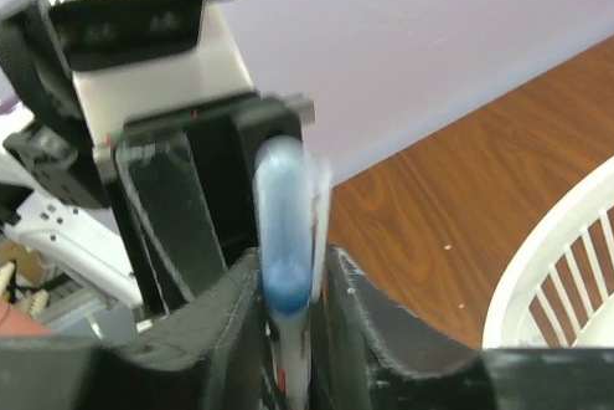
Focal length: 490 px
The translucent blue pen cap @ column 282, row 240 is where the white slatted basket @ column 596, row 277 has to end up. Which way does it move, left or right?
Left
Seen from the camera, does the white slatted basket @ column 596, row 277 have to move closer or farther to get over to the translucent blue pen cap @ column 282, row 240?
Closer
